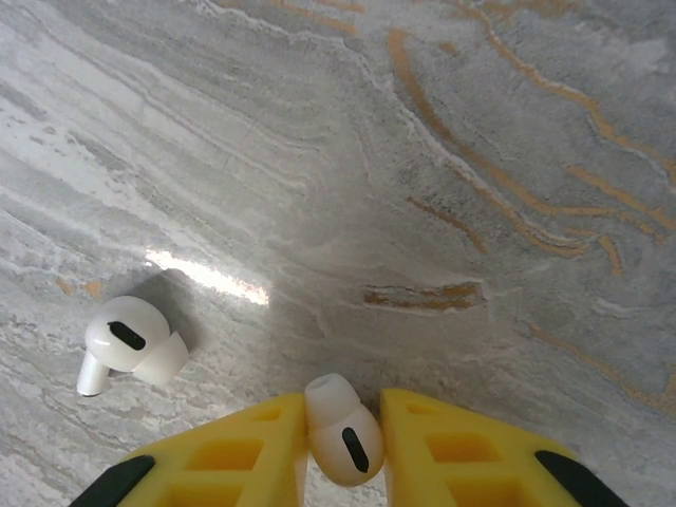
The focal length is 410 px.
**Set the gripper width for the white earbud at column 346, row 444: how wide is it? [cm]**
1.4 centimetres.

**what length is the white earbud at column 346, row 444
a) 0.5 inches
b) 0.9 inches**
b)

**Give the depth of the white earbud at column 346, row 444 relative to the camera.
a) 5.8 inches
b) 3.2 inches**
b)

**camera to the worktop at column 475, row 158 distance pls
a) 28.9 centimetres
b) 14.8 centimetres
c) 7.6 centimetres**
c)

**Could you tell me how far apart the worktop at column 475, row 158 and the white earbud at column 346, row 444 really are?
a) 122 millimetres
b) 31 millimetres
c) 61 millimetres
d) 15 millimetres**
c)

